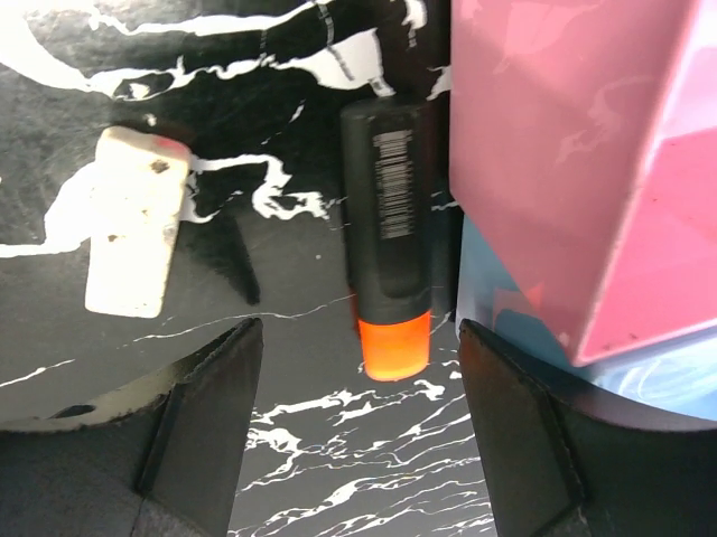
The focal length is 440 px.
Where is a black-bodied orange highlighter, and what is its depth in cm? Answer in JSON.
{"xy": [384, 139], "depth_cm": 11.6}
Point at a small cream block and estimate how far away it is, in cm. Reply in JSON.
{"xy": [138, 195], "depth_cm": 10.9}
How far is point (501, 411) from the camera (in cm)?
10.4
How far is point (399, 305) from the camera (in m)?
0.150
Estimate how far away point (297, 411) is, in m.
0.202
